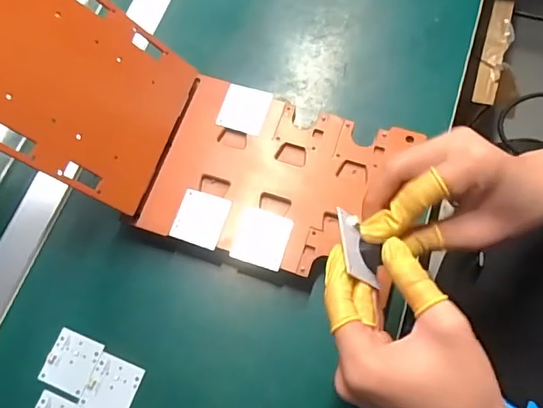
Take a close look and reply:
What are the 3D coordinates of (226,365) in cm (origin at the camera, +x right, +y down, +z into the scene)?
(-4.1, 14.4, 42.7)

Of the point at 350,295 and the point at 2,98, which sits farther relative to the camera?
the point at 2,98

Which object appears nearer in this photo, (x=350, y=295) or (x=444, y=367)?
(x=444, y=367)

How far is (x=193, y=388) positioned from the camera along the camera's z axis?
1.377 feet

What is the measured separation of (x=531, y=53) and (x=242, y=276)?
4.048 ft

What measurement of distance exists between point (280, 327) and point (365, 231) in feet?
0.58

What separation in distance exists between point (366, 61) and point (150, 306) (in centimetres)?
34.5

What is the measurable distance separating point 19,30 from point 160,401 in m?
0.33

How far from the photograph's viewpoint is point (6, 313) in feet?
1.47

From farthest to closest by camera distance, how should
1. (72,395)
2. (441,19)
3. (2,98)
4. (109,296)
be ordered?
1. (441,19)
2. (109,296)
3. (72,395)
4. (2,98)

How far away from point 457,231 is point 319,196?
0.16 m

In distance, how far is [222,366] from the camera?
0.43m

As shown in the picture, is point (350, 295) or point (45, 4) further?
point (45, 4)

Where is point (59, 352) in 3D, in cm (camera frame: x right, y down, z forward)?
(-19.3, 13.4, 42.6)

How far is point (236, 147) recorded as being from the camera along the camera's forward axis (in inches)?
17.85

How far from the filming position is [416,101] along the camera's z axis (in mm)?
505

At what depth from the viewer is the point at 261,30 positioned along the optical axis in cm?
53.6

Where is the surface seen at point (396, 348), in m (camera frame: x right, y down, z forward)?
(0.067, 0.077, 0.260)

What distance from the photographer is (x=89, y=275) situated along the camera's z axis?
18.33 inches

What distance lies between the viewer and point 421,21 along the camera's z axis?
534 millimetres

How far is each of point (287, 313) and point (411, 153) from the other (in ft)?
0.69

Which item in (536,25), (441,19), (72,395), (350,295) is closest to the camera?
(350,295)

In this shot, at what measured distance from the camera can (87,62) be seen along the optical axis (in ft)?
1.28
